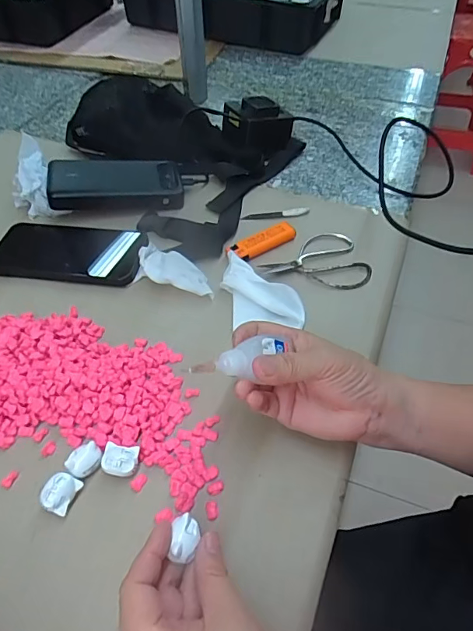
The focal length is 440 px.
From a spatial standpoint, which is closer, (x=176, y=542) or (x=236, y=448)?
(x=176, y=542)

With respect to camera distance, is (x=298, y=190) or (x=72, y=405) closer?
(x=72, y=405)

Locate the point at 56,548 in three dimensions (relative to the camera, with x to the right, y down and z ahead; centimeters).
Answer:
(-12.1, 15.6, 29.6)

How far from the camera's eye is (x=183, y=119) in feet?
1.89

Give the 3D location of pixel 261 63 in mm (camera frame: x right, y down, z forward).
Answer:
(48, -498, 877)

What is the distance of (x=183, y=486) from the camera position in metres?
0.32

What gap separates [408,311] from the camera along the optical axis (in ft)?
4.61

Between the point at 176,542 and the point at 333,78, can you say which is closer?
the point at 176,542

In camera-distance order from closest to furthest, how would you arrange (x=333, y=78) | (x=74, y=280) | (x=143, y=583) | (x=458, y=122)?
1. (x=143, y=583)
2. (x=74, y=280)
3. (x=333, y=78)
4. (x=458, y=122)

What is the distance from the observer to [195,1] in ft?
2.19

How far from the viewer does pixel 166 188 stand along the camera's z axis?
53.3 cm

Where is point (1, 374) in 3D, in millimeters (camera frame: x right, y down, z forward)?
(-194, 49, 366)

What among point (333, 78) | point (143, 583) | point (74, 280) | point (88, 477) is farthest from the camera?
point (333, 78)

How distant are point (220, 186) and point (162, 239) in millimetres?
117

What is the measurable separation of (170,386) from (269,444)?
0.316 feet

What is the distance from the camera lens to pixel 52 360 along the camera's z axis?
1.224ft

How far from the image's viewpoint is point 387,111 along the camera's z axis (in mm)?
728

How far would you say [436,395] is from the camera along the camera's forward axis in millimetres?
340

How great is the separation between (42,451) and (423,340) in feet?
4.24

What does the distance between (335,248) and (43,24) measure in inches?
35.59

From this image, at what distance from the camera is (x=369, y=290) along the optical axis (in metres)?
0.44

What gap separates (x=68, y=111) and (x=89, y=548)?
70.2 cm

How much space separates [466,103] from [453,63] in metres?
0.61
